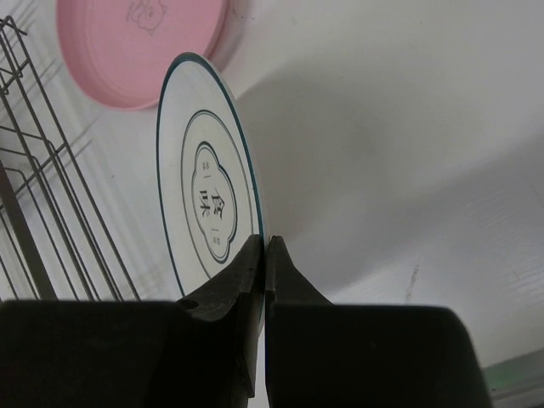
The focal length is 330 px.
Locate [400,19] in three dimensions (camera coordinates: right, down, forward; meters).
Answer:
(0.086, -0.129, 0.235)

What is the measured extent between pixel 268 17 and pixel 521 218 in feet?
0.788

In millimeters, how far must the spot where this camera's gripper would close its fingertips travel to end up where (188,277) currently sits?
120

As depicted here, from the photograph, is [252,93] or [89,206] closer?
[252,93]

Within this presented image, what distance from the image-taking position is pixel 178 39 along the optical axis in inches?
11.96

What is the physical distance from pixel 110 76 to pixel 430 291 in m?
0.353

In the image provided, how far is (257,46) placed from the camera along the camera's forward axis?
27.8 centimetres

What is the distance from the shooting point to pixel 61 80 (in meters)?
0.372

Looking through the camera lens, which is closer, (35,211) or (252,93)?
(252,93)

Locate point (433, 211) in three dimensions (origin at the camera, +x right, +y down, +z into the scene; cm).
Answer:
(10.9, 0.7, 23.4)

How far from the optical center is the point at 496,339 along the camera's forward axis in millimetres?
223

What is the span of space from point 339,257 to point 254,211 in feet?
0.432

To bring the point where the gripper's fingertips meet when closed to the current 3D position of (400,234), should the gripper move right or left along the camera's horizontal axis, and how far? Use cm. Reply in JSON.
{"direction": "right", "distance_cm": 9.4}

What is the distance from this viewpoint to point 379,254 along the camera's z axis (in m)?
0.249

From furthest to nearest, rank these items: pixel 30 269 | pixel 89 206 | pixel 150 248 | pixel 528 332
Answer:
pixel 30 269, pixel 89 206, pixel 150 248, pixel 528 332

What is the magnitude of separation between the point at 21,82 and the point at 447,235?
48.6cm

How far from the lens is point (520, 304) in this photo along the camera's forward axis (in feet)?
0.711

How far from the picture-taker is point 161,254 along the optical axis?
1.080 feet

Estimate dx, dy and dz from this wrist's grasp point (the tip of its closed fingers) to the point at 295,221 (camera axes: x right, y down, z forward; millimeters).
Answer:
(19, -3, 123)

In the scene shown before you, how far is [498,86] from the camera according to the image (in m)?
0.215

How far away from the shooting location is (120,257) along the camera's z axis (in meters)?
0.349

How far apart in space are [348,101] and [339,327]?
0.793 ft

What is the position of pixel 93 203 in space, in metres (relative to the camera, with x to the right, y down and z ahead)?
(-0.201, 0.002, 0.359)

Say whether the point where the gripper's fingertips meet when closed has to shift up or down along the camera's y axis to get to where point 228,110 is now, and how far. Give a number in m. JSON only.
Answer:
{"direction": "up", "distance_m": 0.061}

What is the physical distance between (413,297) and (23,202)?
44.8cm

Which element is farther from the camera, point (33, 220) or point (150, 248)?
point (33, 220)

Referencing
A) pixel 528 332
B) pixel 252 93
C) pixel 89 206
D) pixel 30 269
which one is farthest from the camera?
pixel 30 269
